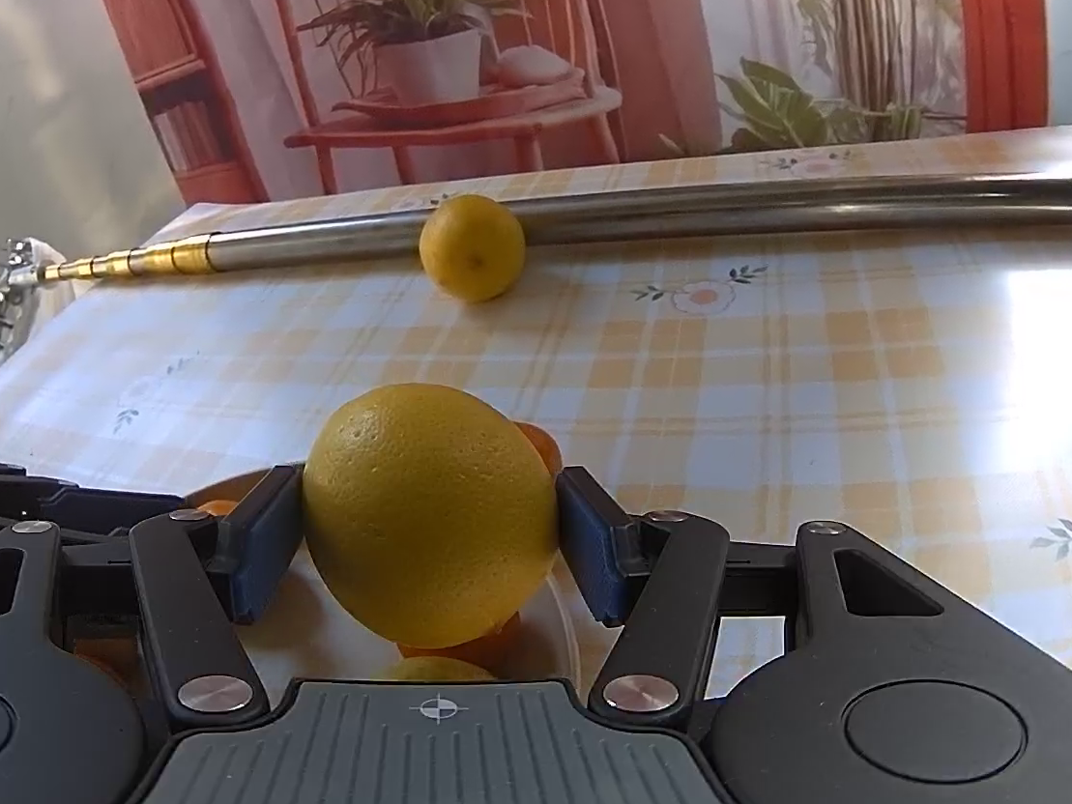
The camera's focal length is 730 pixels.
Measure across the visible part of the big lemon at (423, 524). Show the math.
True size ≈ 4.6 cm
Edges: (369, 630), (485, 403)
Size in pixels = sqrt((485 - 369)^2 + (630 - 403)^2) = 255 px
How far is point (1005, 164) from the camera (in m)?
0.343
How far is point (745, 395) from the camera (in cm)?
26.6
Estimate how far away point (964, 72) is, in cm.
54.9
